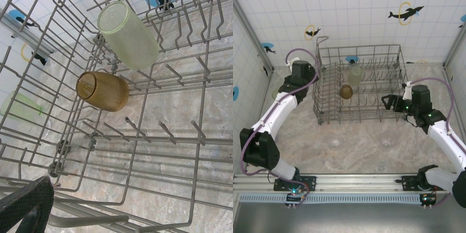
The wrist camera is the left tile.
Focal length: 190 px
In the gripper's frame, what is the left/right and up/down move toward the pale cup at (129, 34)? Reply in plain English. Move 0.9 in to the left and 2.3 in up to align with the pale cup at (129, 34).
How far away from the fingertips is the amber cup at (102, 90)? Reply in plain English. Roughly 9.8 in.
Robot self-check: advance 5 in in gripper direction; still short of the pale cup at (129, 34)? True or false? true
